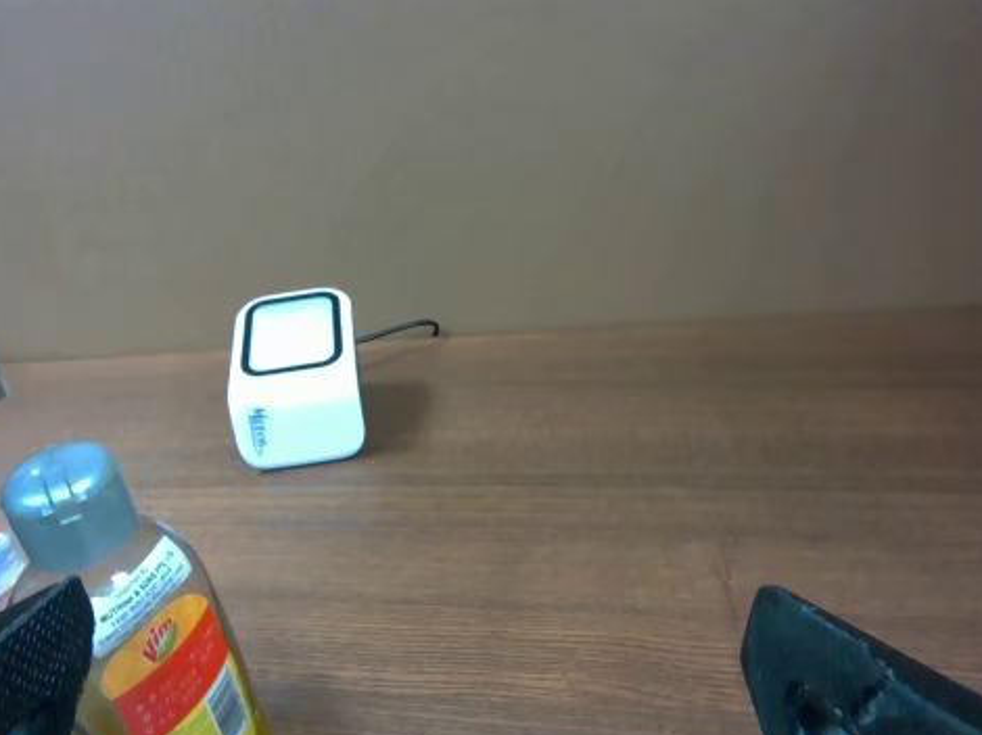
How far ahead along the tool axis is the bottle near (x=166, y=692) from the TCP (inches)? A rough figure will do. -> 3 in
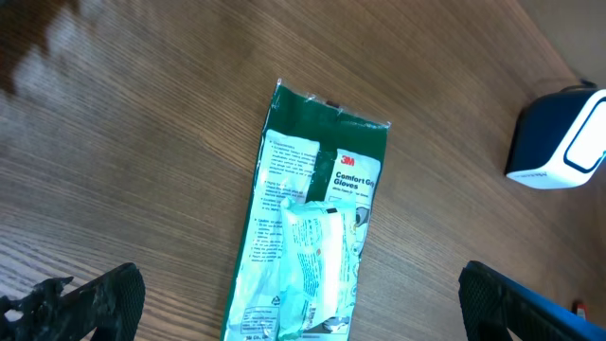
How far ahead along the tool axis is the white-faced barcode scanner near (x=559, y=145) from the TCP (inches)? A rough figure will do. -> 10 in
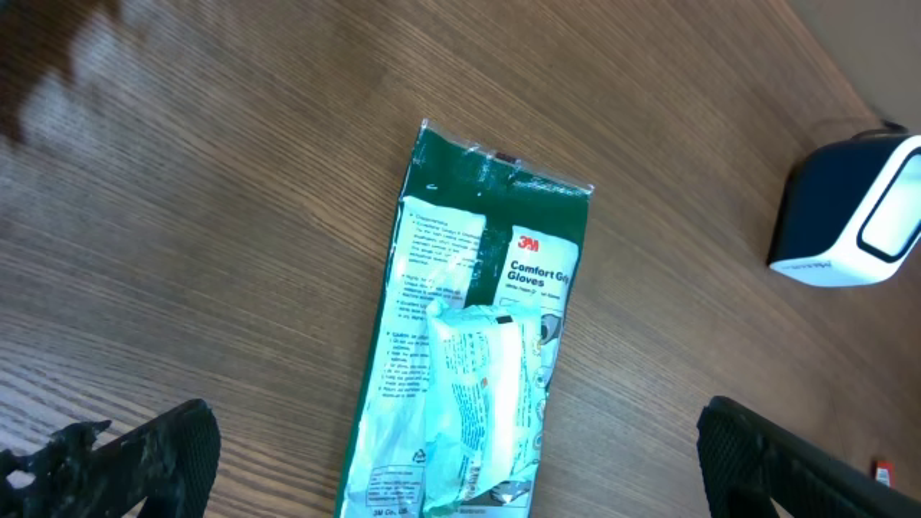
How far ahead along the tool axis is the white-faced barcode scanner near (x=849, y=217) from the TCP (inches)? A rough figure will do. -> 10 in
